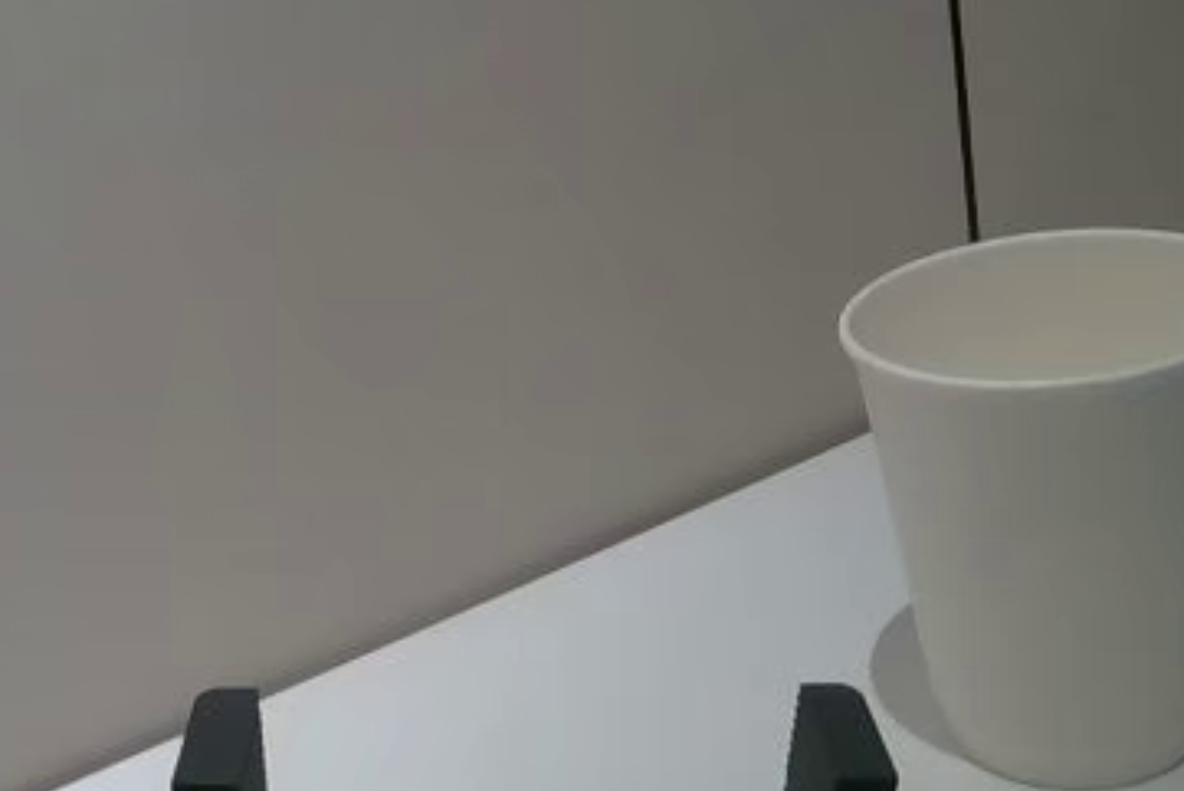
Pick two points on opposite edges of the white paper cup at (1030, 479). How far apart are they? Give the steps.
True size ≈ 13.0 cm
Opposite edges: (983, 764), (1072, 230)
Apparent size = √((1072 − 983)² + (764 − 230)²) = 541 px
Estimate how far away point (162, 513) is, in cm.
39.7
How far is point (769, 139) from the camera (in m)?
0.440
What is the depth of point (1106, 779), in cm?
30.1
